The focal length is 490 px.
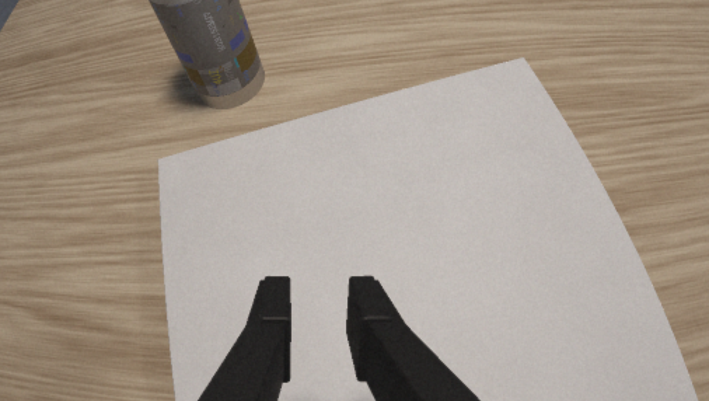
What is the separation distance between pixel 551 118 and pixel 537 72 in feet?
0.227

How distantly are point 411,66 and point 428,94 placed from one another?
5.8 centimetres

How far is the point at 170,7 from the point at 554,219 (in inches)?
9.90

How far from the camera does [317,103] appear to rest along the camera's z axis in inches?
13.52

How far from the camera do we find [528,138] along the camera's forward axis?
280mm

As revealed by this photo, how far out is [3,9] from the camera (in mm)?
1724

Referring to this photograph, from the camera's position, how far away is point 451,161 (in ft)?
0.912

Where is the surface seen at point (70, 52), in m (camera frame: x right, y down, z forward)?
(-0.277, -0.144, 0.412)

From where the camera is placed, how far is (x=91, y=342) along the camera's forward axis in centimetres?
26.9

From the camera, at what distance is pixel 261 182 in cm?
28.4

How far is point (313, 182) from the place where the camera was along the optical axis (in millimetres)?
280

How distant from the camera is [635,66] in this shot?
332 mm

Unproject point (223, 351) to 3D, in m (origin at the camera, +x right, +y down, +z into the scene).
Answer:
(-0.064, 0.077, 0.236)

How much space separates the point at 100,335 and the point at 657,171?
373 mm

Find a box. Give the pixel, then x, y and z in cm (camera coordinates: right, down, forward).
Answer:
(451,258), at (5.0, 3.0, 25.0)
